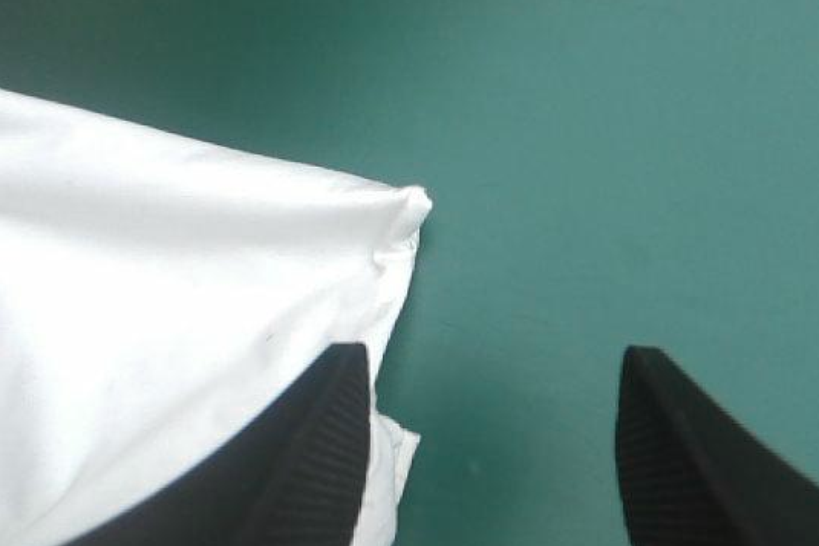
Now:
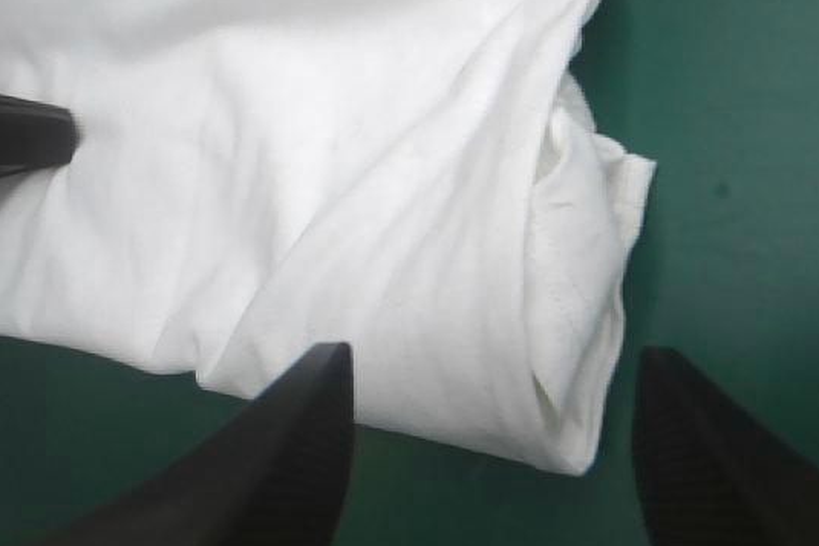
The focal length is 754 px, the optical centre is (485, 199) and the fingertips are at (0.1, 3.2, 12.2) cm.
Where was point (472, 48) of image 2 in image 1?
[281, 315]
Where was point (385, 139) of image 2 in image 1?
[175, 394]
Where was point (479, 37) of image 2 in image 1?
[291, 307]
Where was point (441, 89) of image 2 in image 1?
[245, 349]
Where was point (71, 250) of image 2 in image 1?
out of view
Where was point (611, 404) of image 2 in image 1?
out of view
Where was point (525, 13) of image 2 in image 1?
[341, 299]
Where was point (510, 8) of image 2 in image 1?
[325, 288]
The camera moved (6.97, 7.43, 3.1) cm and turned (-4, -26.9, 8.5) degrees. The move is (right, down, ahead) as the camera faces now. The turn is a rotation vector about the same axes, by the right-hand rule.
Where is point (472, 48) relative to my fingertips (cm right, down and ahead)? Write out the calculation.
Same point in image 1: (281, 315)
Lens distortion: small
Corrected for the turn = (281, 315) rotated by (4, 26.9, -8.5) degrees = (656, 262)
Parallax in y = 262 - 48 = 214 px
Pixels from centre = 262 - 199 = 63 px
Depth = (focal length × move down - pixels from centre × move ahead) / parallax = (754 × 7.43 - 63 × 3.1) / 214 = (5602.22 - 195.3) / 214 = 5406.92 / 214 = 25.3 cm
Right of the camera = (x - centre x) × depth / focal length = (472 - 485) × 25.3 / 754 = -0.4 cm
Down from the camera = (y - centre y) × depth / focal length = (48 - 199) × 25.3 / 754 = -5.1 cm
Offset = (right, down, depth) - fingertips = (-0.4, -5.1, 25.3) - (0.1, 3.2, 12.2) = (-0.5, -8.3, 13.1) cm
Between the fingers? no
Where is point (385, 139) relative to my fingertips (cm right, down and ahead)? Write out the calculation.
Same point in image 1: (175, 394)
Lens distortion: small
Corrected for the turn = (175, 394) rotated by (4, 26.9, -8.5) degrees = (571, 342)
Parallax in y = 342 - 139 = 203 px
Pixels from centre = 342 - 199 = 143 px
Depth = (focal length × move down - pixels from centre × move ahead) / parallax = (754 × 7.43 - 143 × 3.1) / 203 = (5602.22 - 443.3) / 203 = 5158.92 / 203 = 25.4 cm
Right of the camera = (x - centre x) × depth / focal length = (385 - 485) × 25.4 / 754 = -3.4 cm
Down from the camera = (y - centre y) × depth / focal length = (139 - 199) × 25.4 / 754 = -2.0 cm
Offset = (right, down, depth) - fingertips = (-3.4, -2.0, 25.4) - (0.1, 3.2, 12.2) = (-3.5, -5.2, 13.2) cm
Between the fingers? no
